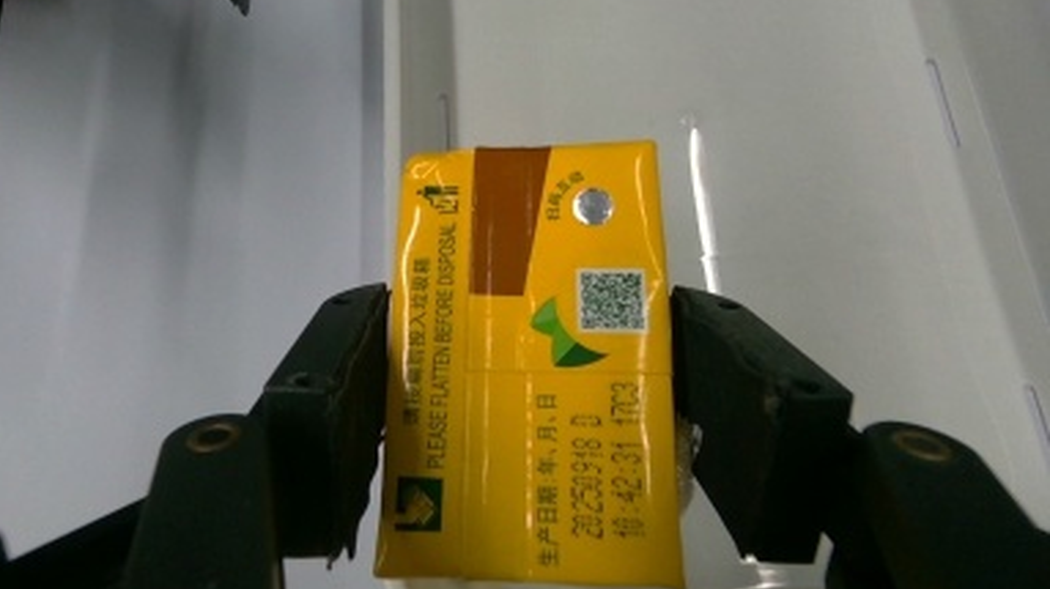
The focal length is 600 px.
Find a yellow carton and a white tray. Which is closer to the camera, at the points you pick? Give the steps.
Yellow carton: pixel (530, 494), depth ≈ 8.0 cm
White tray: pixel (845, 86), depth ≈ 21.3 cm
Comparison: 8.0 < 21.3
Closer to the camera: yellow carton
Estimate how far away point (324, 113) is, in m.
0.226
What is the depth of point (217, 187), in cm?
22.0
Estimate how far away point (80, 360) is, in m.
0.204
